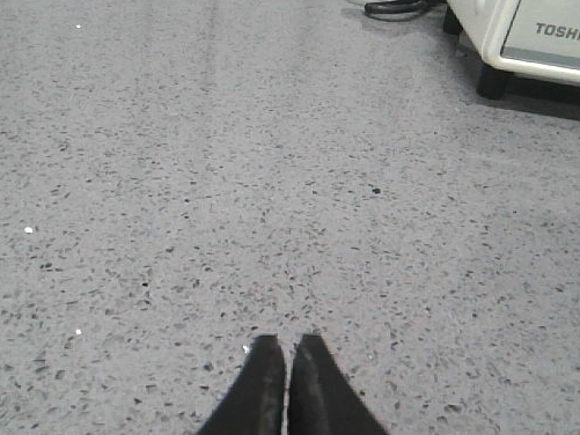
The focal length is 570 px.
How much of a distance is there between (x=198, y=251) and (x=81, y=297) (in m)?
0.04

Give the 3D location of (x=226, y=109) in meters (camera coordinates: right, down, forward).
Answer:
(-0.035, -0.059, 0.309)

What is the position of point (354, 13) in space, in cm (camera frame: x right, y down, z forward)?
(5.7, -18.0, 50.3)

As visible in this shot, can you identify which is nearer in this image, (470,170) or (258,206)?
(258,206)

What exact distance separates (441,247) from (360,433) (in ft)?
0.53

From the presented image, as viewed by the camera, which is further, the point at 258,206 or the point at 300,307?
the point at 258,206

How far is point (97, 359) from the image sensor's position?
16.3 centimetres

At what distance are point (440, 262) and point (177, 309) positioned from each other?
104mm

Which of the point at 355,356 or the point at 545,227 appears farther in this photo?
the point at 545,227

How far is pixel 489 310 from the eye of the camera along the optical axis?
204 mm

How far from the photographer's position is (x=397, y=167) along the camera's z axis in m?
0.28

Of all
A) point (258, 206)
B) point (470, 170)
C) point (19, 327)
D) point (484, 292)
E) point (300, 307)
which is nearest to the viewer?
point (19, 327)

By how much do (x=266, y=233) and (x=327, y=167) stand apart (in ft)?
0.21

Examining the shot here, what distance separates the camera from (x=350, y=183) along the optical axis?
10.34 inches

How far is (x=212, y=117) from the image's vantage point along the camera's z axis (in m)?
0.30

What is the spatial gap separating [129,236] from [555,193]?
203 mm

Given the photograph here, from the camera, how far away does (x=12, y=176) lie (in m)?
0.23

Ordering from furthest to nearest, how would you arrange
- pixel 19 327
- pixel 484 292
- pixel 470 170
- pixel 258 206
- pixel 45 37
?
pixel 45 37
pixel 470 170
pixel 258 206
pixel 484 292
pixel 19 327

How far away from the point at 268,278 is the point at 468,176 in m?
0.13

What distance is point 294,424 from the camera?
97 mm

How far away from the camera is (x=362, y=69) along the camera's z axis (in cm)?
39.0

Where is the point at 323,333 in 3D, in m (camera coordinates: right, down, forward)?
(0.011, 0.037, 0.184)

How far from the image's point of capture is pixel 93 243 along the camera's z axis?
203mm
